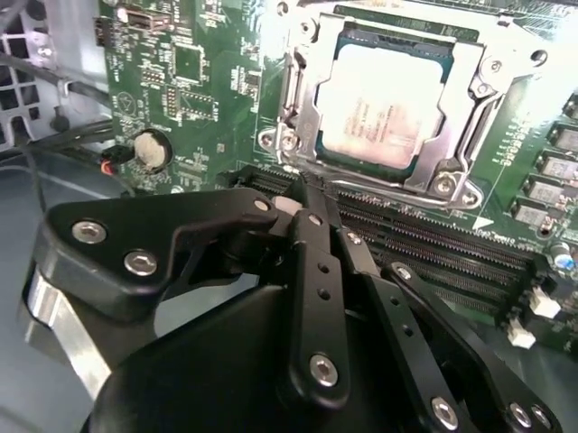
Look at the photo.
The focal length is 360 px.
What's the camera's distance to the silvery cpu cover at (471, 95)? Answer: 5.1 inches
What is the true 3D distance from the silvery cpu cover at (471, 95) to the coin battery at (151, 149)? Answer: 6.1 inches
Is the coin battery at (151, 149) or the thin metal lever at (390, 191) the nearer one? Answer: the thin metal lever
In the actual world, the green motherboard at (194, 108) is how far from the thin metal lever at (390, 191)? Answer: 4.1 inches
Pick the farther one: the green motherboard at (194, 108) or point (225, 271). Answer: the green motherboard at (194, 108)
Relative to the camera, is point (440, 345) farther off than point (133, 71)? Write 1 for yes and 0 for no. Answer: 0
